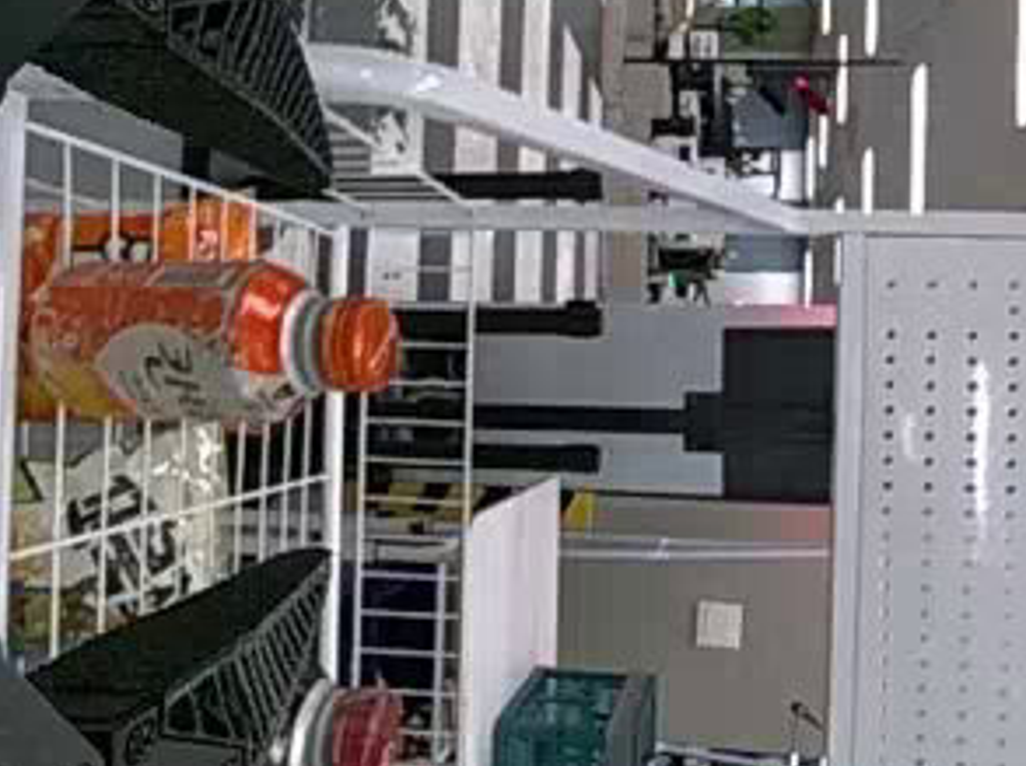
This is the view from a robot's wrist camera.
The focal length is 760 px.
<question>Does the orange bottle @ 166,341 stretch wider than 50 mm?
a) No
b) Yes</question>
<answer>b</answer>
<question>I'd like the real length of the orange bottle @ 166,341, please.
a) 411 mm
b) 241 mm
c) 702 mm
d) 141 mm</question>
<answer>d</answer>
